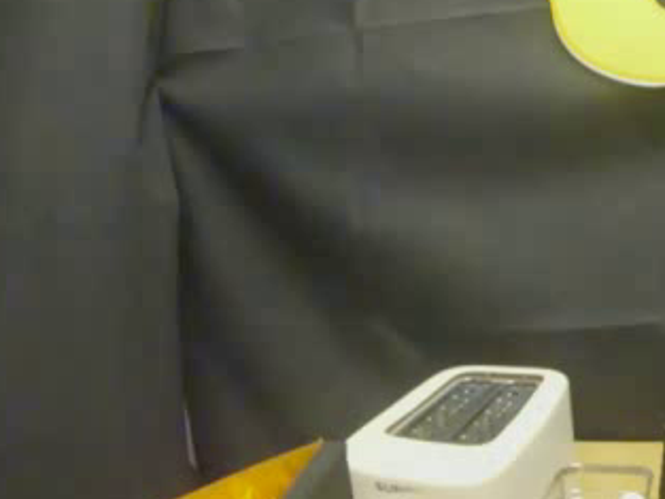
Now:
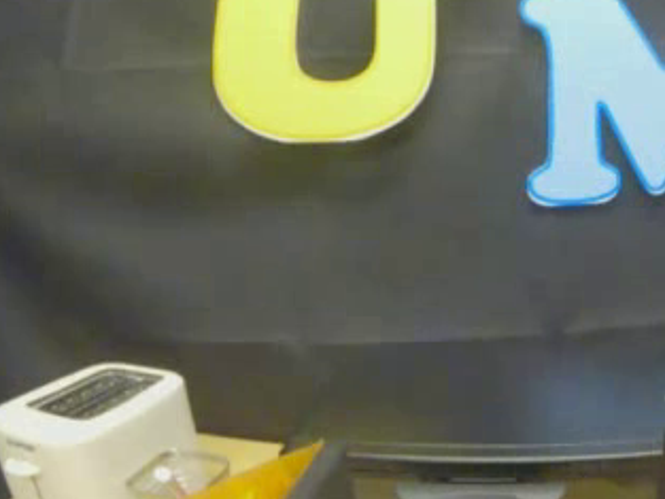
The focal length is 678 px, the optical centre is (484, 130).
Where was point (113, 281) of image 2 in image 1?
[442, 268]
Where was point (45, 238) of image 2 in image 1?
[349, 224]
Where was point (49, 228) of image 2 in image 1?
[355, 212]
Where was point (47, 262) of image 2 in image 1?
[353, 251]
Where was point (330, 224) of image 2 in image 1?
out of view
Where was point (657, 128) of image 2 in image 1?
out of view
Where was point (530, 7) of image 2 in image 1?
out of view
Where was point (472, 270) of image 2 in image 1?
out of view
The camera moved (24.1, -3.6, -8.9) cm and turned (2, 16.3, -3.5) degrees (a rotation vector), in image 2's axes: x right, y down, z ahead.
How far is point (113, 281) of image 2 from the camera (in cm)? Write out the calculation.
In image 1: (442, 268)
Lens distortion: too large to triangulate
Depth ~ 85.2 cm
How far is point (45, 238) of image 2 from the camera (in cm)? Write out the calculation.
In image 1: (349, 224)
Lens distortion: too large to triangulate
Depth ~ 84.8 cm
